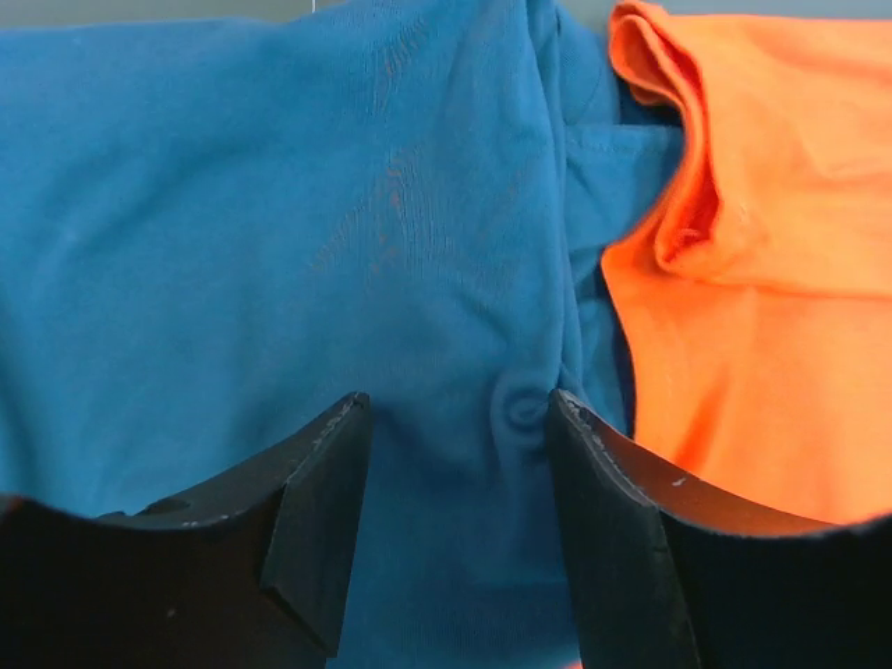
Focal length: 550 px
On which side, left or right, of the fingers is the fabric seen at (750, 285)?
For the fabric seen at (750, 285), it's right.
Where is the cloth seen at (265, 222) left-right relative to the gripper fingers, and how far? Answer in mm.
59 millimeters to the left, roughly.
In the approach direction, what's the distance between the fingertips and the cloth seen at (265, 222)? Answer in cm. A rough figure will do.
Approx. 5 centimeters.
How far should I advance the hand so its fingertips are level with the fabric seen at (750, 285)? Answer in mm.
44 millimeters forward.
